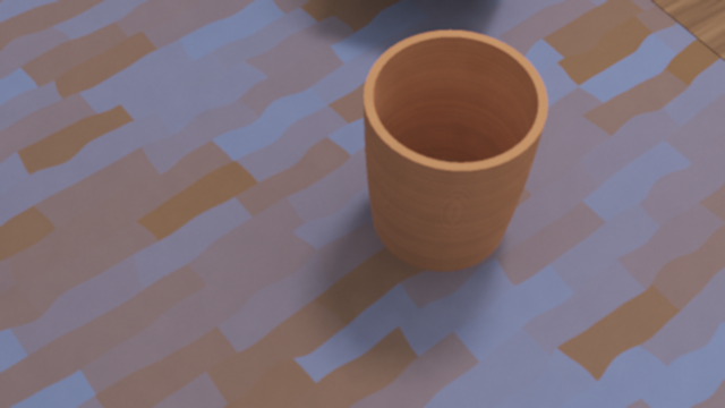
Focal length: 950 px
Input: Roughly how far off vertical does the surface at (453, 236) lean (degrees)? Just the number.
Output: 4
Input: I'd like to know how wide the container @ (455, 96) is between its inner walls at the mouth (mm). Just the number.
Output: 42
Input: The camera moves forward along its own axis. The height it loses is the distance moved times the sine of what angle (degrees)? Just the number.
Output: 56
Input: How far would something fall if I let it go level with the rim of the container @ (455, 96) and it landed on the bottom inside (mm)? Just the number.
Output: 50
